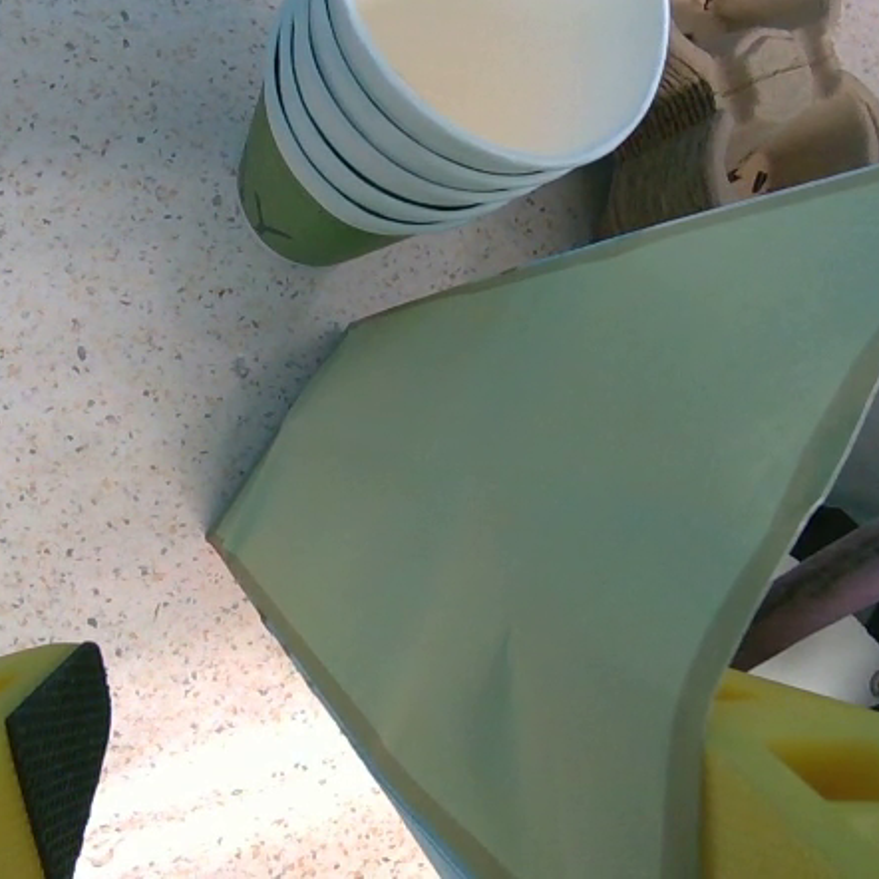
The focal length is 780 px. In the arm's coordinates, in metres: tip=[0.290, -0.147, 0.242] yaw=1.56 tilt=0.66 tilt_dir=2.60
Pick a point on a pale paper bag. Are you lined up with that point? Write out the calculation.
Pale paper bag: at (559, 522)
Going straight down, the gripper lands at: (141, 532)
Error right in the picture ≈ 0.030 m
Error up in the picture ≈ 0.019 m
Picture right, in the arm's axes = (cos(yaw), sin(yaw)) = (cos(1.56), sin(1.56)) = (0.011, 1.000)
Picture up, in the arm's axes = (-sin(yaw), cos(yaw)) = (-1.000, 0.011)
Move = error right * picture right + error up * picture up = 0.030 * (0.011, 1.000) + 0.019 * (-1.000, 0.011) = (-0.019, 0.030) m
New position = tip + move = (0.290, -0.147) + (-0.019, 0.030) = (0.271, -0.117) m
Length of the move = sqrt((-0.019)^2 + 0.030^2) = 0.036 m
Lined up (within 0.02 m)? 0.036 >= 0.02, so no
